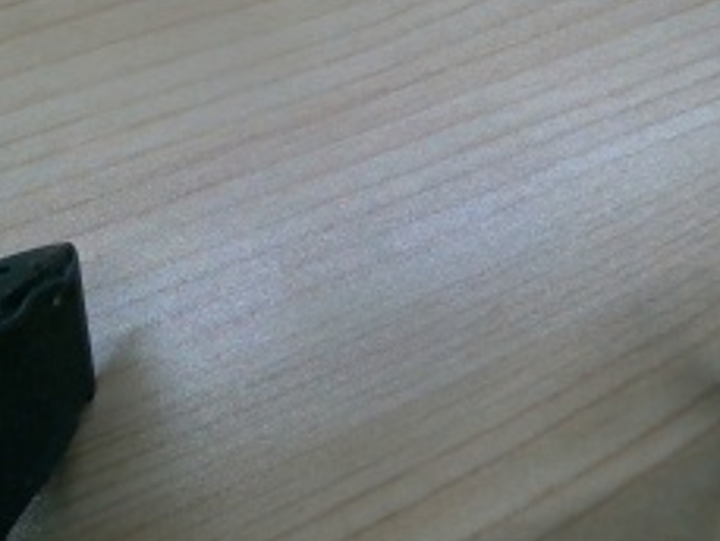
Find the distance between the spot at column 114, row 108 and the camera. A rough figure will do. 12 cm.
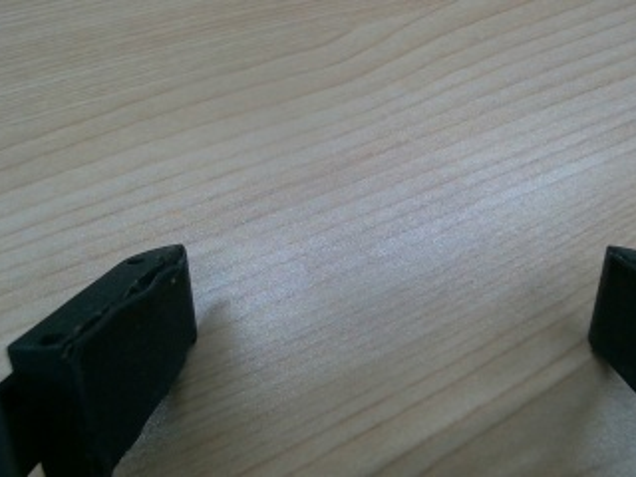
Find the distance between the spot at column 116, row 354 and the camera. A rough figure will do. 7 cm.
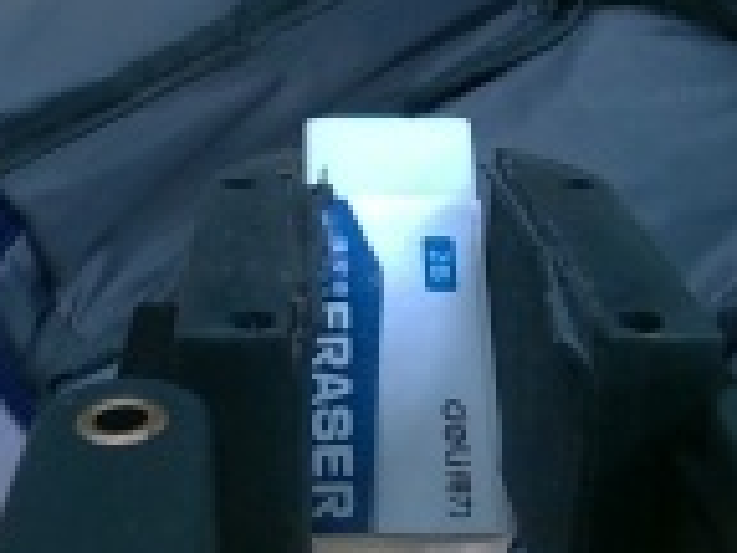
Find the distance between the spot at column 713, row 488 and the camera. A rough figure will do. 7 cm.
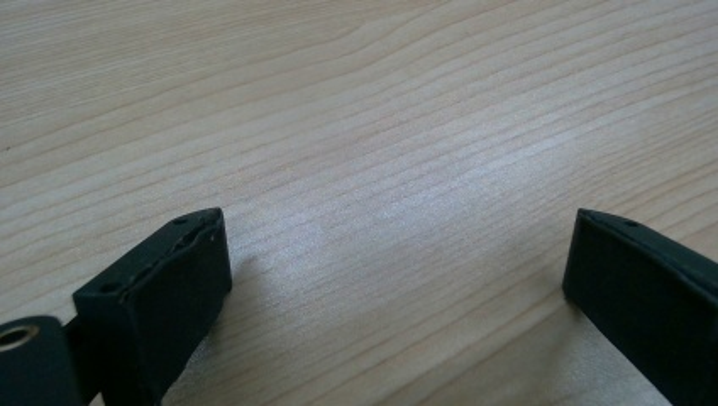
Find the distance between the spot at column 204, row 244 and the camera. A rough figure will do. 8 cm.
